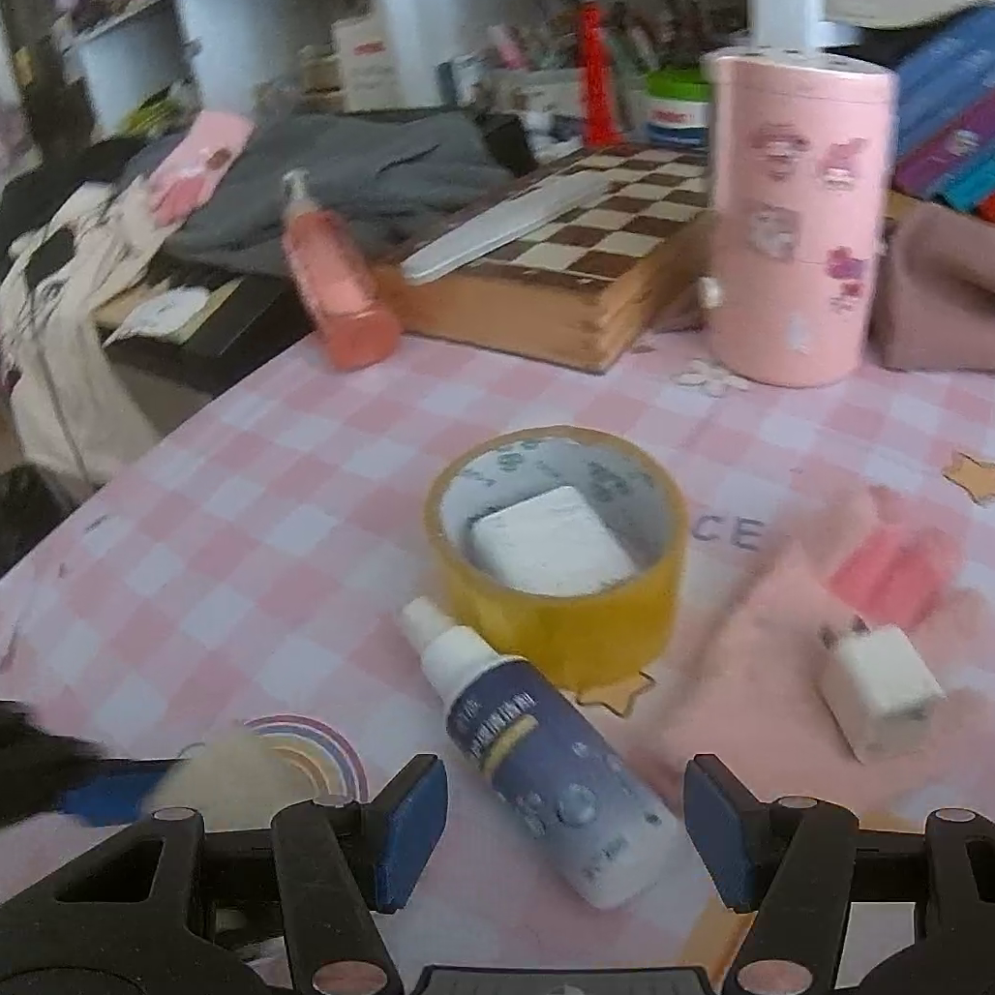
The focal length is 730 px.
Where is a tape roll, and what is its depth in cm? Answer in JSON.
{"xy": [582, 640], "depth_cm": 21.6}
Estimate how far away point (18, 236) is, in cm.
53.8
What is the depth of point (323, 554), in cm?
28.2
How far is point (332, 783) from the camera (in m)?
0.217
